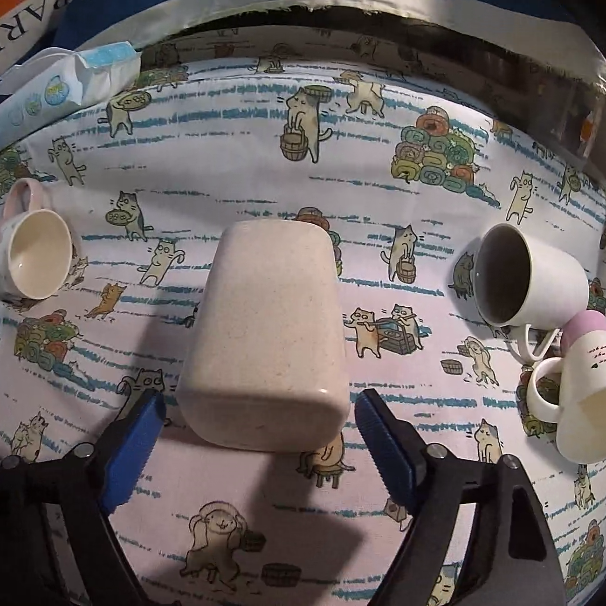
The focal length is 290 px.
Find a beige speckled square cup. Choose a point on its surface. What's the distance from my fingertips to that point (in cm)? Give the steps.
Where the fingertips would meet: at (263, 392), depth ≈ 12.9 cm
Beige speckled square cup: at (264, 382), depth ≈ 9.3 cm
Ahead = object depth - fingertip depth = 9.3 - 12.9 = -3.6 cm
Right of the fingertips ≈ 0.0 cm
Down from the fingertips ≈ -1.4 cm
Total distance = √(ahead² + right² + down²) = √((-3.6)² + 0.0² + (-1.4)²) = 3.9 cm
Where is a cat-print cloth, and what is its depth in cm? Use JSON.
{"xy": [354, 150], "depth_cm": 16.4}
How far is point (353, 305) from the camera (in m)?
0.202
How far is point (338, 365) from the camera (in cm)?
10.0
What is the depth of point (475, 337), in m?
0.176
